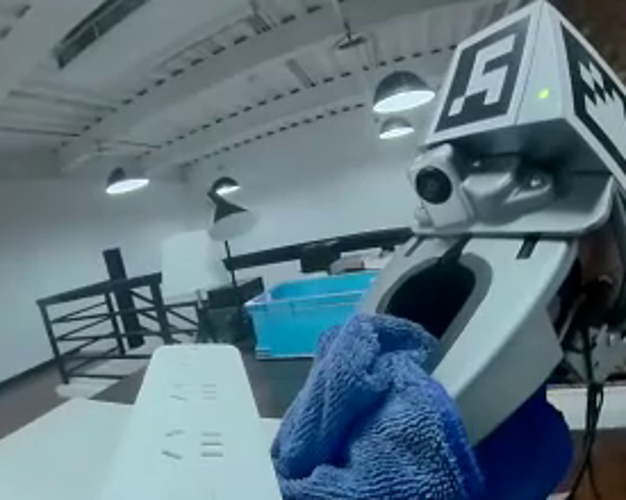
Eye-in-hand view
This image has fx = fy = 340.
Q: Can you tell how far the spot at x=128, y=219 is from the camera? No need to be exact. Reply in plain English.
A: Its depth is about 4.9 meters.
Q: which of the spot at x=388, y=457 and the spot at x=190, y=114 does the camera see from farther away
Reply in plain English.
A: The farther one is the spot at x=190, y=114.
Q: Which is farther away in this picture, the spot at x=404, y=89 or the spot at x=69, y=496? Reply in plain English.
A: Probably the spot at x=404, y=89.
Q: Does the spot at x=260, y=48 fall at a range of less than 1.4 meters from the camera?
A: Nope
